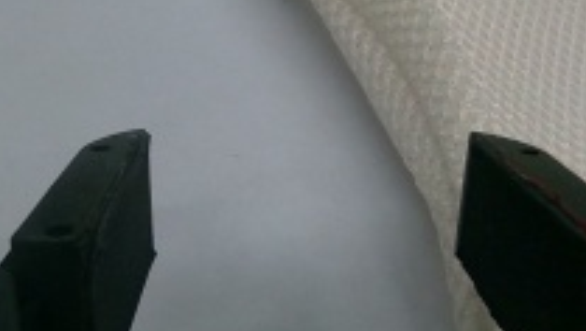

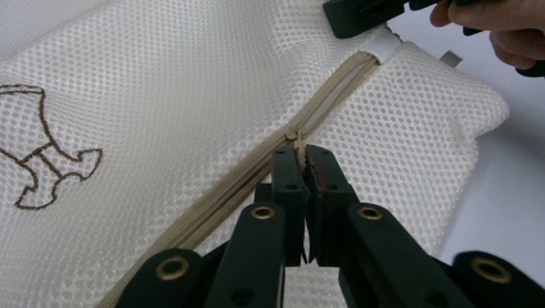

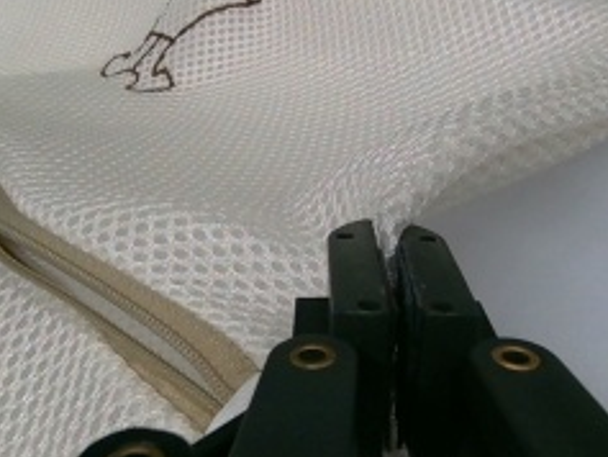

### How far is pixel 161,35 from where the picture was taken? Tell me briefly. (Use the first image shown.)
It's 0.187 metres away.

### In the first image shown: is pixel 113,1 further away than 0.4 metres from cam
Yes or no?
no

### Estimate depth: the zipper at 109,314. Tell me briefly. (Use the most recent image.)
About 0.119 metres.

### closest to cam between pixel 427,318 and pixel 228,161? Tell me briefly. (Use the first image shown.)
Looks like pixel 427,318.

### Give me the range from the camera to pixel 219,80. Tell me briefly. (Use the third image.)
It's about 0.236 metres away.

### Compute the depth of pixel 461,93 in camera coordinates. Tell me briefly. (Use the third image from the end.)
The camera is 0.158 metres from pixel 461,93.

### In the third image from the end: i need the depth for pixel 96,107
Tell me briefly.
Around 0.167 metres.

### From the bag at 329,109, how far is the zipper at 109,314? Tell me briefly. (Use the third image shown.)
roughly 0.124 metres

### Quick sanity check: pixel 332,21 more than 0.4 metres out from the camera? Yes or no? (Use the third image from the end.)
no

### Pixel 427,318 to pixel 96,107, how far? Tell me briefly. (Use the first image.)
Straight line: 0.102 metres.

